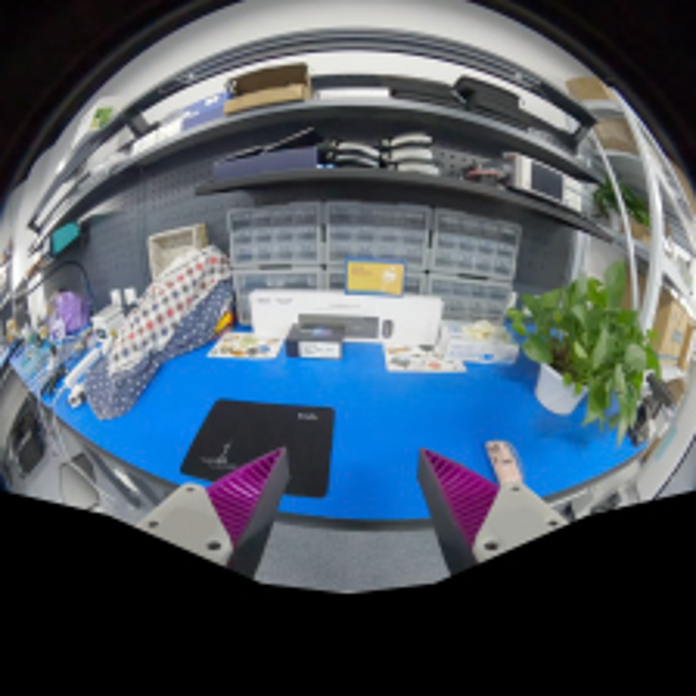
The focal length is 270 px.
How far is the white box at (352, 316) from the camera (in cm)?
76.9
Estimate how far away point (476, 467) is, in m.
0.40
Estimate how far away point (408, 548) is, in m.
0.89
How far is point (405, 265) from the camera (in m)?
0.72
